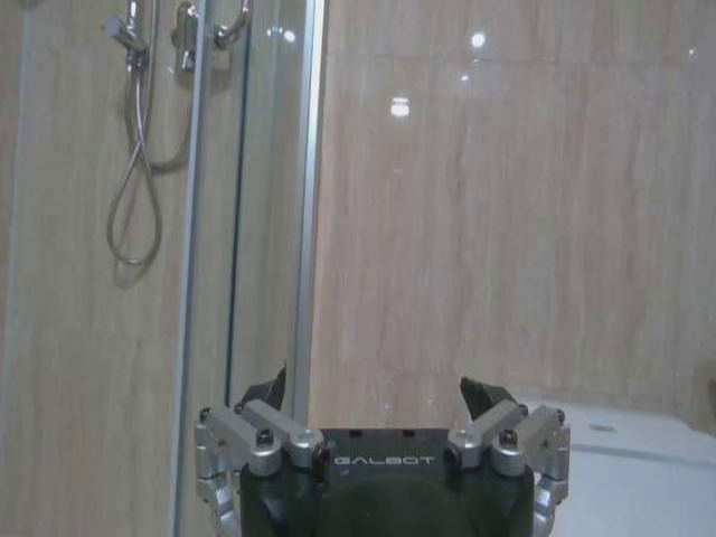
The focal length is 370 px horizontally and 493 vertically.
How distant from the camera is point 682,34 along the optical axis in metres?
0.854

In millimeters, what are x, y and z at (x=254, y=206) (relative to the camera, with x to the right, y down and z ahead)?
(-176, -87, 608)

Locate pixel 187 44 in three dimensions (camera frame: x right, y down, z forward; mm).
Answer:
(-422, -427, 888)

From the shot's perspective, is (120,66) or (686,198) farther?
(120,66)

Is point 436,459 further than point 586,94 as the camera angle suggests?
No

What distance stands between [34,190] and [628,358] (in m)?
1.550

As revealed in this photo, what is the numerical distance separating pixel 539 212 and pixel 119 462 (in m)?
1.143

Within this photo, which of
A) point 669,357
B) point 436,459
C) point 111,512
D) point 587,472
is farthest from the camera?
point 111,512

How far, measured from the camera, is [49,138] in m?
1.002

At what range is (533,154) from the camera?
2.888 feet

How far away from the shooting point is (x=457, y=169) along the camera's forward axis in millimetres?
900

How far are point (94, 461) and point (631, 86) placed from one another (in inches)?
59.05

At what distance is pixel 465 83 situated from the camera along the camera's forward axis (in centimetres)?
90.5

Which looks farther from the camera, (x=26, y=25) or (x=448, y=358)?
(x=26, y=25)

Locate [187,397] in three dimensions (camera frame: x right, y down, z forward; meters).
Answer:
(-0.228, 0.121, 0.481)

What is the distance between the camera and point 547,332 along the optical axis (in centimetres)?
85.2

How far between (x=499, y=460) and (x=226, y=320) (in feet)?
1.548

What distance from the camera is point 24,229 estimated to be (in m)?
0.992

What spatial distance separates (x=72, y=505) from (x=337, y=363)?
28.63 inches

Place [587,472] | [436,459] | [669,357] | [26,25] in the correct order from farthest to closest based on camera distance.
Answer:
[26,25], [669,357], [587,472], [436,459]

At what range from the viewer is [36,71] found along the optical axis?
1022mm

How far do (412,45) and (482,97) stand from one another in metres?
0.205

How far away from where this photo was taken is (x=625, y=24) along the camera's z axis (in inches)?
34.28
